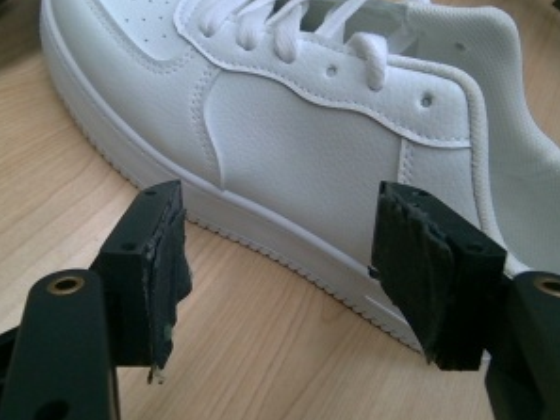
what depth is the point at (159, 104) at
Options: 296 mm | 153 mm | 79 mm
153 mm
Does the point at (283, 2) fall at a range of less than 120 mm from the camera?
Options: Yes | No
No
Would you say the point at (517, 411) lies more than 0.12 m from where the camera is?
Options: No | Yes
No
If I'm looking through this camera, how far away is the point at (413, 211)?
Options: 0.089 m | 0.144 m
0.089 m
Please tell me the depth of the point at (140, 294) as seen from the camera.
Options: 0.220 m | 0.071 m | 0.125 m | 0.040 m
0.071 m
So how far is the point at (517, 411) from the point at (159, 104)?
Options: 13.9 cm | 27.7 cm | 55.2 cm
13.9 cm
